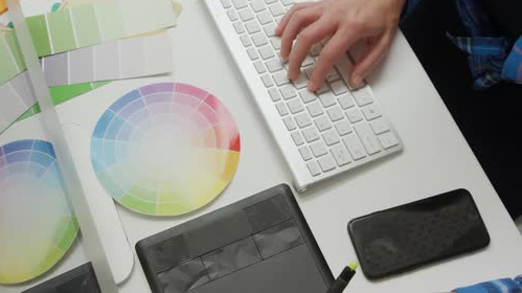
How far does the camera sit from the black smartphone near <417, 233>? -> 838 mm
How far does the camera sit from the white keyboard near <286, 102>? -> 903 mm
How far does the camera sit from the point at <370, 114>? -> 898 mm
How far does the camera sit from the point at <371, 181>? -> 877 mm
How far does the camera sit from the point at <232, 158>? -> 889 mm
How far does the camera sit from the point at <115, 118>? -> 908 mm
